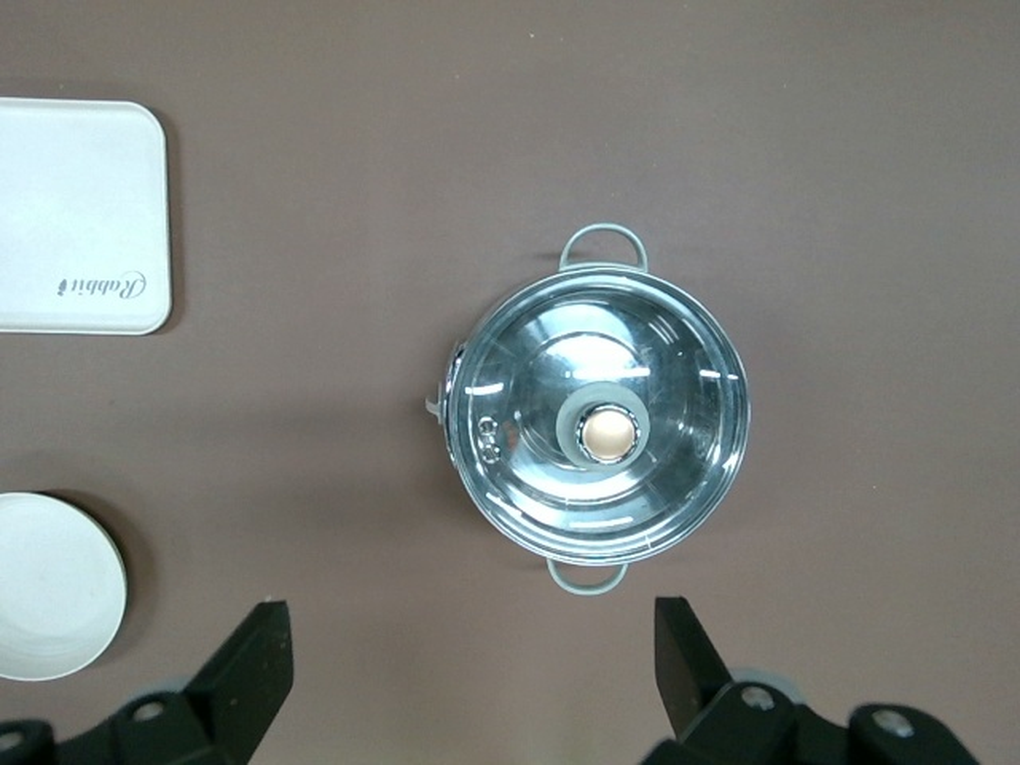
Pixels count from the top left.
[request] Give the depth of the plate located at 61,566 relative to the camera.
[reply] 63.6 cm
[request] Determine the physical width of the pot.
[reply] 24.1 cm
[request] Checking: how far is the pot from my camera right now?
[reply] 44.6 cm
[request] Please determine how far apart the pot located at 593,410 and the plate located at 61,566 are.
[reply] 58.7 cm
